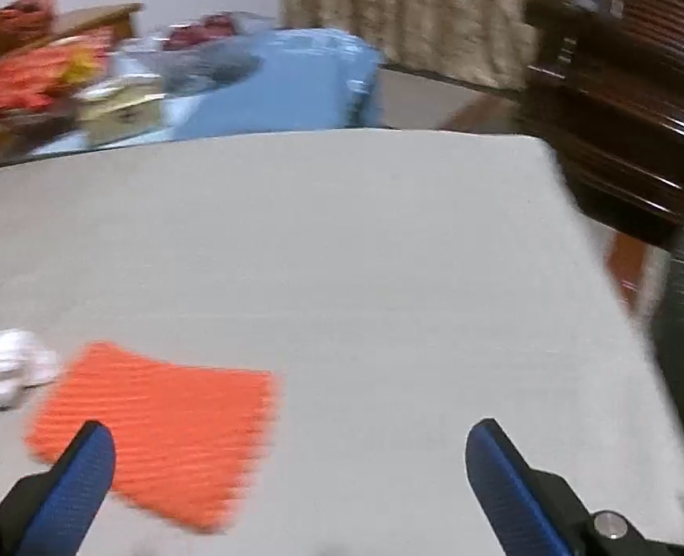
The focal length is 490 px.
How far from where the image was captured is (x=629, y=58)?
1386 millimetres

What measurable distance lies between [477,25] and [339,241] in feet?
6.590

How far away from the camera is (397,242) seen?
0.409m

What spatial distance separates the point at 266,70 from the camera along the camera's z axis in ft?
2.561

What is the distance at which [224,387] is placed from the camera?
0.288m

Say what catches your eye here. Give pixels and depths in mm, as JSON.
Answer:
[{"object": "crumpled white paper ball", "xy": [9, 368], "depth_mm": 264}, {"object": "cluttered blue-clothed table", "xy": [271, 84], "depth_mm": 721}, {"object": "orange ribbed sheet", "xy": [163, 430], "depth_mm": 264}, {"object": "dark wooden chair", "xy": [666, 60], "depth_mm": 1301}, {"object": "grey table", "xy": [288, 255], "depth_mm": 399}]

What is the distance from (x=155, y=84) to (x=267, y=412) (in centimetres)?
50.8

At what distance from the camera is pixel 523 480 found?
0.283 ft

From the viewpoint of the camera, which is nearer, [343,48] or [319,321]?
[319,321]

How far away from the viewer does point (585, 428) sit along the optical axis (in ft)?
0.891

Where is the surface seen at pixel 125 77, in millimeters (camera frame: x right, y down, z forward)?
(-287, -278, 572)

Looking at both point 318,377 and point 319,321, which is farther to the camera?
point 319,321

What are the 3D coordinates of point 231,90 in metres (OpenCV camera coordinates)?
(-0.169, -0.298, 0.710)

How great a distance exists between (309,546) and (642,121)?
1.285 meters

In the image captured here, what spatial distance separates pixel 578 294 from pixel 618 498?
6.84 inches

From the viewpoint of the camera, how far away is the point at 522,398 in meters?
0.291

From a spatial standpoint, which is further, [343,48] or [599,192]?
[599,192]

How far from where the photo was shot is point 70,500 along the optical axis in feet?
0.263
